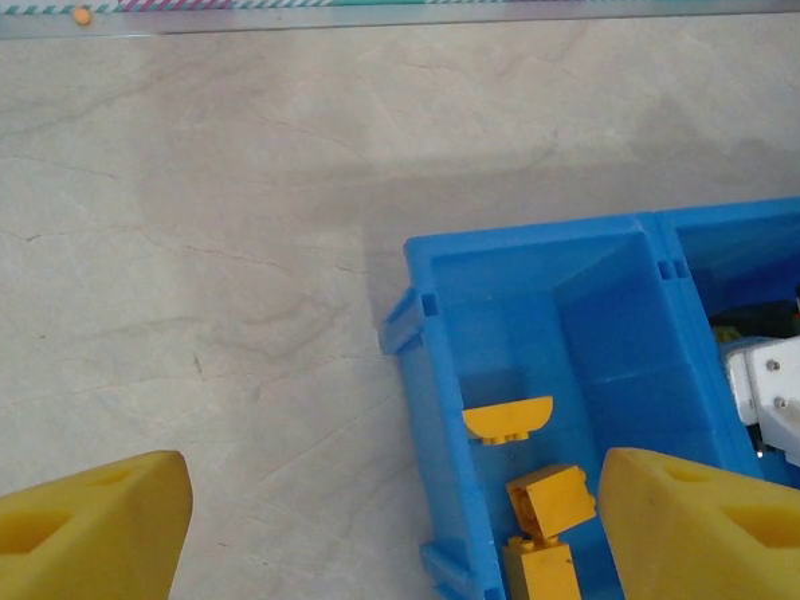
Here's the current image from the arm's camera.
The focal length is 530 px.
Compute the depth of the yellow lego at [502, 422] in camera coordinates. [metres]
=> 0.330
How far left or right of the fingertips is the yellow lego at [502, 422] in metres?
=> right 0.071
